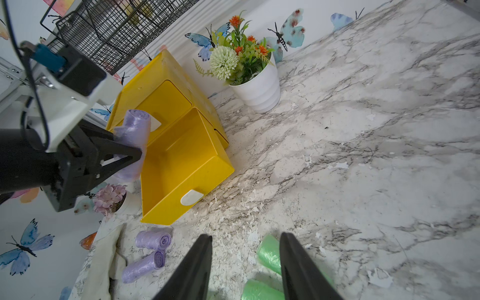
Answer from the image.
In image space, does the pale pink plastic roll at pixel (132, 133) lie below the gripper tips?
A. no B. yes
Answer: A
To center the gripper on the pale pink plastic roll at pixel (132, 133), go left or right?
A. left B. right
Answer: A
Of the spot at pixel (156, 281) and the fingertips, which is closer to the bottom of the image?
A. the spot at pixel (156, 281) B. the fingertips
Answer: A
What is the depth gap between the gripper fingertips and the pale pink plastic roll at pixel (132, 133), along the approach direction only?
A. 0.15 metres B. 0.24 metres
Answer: A
